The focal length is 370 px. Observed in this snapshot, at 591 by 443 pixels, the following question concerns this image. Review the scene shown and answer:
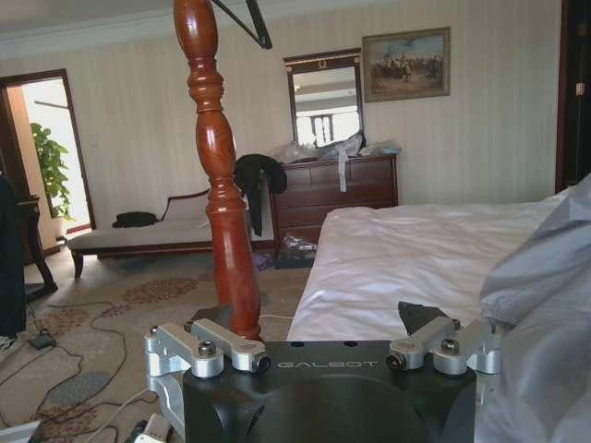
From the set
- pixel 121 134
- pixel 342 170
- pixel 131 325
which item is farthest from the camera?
pixel 121 134

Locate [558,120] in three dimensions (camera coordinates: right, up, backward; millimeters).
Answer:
(2450, 999, -3406)

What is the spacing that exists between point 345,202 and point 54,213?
428.3 cm

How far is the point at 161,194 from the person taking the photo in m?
4.00

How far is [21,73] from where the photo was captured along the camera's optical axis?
395.0 centimetres

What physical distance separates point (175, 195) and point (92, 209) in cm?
102.9

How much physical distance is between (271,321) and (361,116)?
2327 mm

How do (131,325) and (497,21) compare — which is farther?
(497,21)

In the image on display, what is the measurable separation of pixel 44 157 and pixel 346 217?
5.07 meters

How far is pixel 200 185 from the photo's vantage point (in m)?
3.94

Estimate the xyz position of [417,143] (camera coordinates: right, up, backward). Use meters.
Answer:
(1.191, 0.825, -3.620)

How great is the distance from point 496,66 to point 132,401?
389.6 cm

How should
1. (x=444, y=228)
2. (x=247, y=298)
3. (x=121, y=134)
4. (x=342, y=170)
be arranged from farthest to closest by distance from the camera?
(x=121, y=134) > (x=342, y=170) > (x=444, y=228) > (x=247, y=298)

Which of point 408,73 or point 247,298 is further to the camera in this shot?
point 408,73

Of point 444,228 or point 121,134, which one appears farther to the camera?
point 121,134

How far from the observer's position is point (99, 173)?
403.9 centimetres

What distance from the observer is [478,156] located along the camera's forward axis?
3.58 metres

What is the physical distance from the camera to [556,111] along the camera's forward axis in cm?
341.4

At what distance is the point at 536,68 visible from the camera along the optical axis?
132.70 inches

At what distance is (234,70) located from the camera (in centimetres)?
368.1

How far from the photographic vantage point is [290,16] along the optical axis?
3.53 metres

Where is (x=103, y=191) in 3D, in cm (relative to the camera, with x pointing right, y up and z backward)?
(-219.3, 39.1, -407.1)

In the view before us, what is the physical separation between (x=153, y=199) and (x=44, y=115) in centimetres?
188.2
